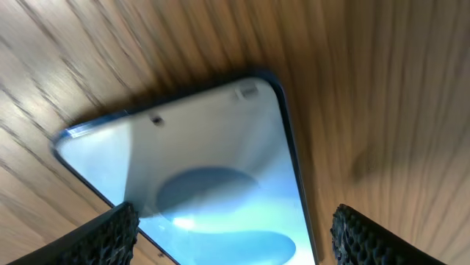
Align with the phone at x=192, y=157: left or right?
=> left
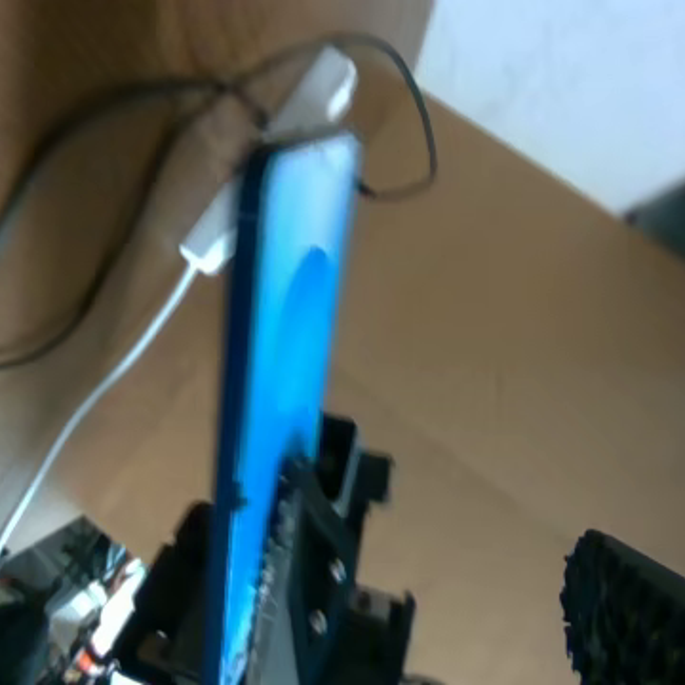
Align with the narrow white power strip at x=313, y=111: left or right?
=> right
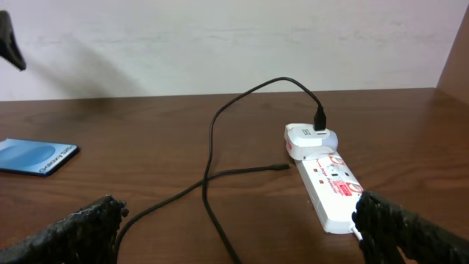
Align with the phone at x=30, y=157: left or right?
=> left
